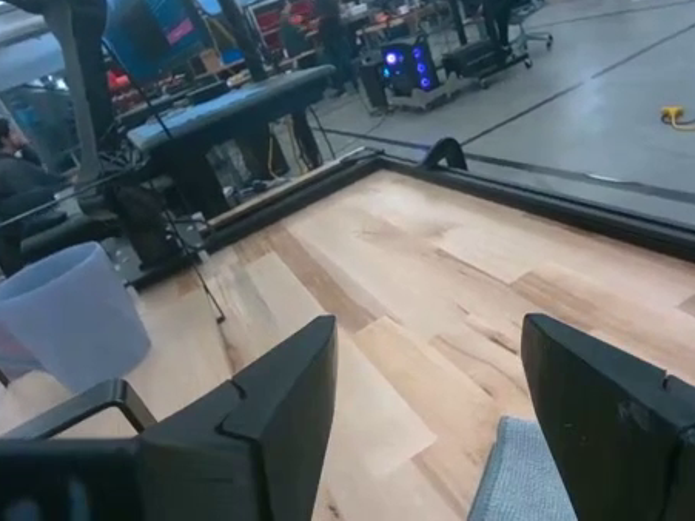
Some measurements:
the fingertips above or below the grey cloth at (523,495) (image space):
Above
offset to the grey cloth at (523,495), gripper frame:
Right 0.057 meters, down 0.138 meters, forward 0.084 meters
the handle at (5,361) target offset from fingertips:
Left 0.315 meters, down 0.173 meters, forward 0.245 meters
